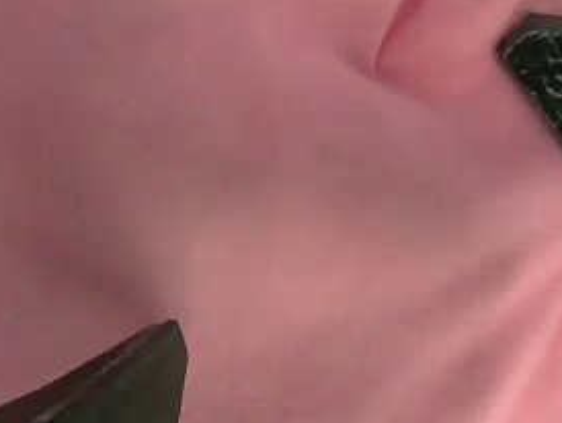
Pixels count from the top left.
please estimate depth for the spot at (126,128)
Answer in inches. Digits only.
6
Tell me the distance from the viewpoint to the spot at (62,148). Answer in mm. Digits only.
143
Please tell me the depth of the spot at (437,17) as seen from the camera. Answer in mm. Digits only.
170
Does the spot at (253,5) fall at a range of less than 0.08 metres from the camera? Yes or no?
No.
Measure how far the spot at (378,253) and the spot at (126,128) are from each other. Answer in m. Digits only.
0.06
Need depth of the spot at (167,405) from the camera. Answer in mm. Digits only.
134
